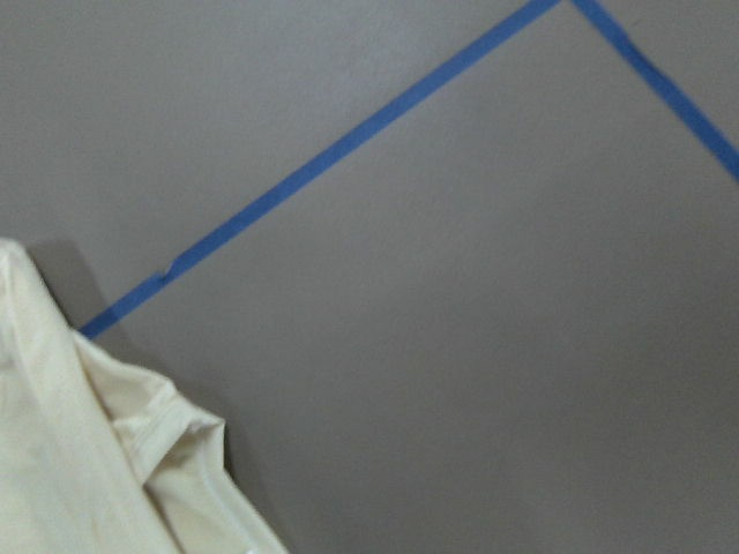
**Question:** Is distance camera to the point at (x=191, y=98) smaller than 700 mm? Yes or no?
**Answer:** Yes

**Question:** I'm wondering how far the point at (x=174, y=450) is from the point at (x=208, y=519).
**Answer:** 38 mm

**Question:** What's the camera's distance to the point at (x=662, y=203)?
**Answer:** 253 mm

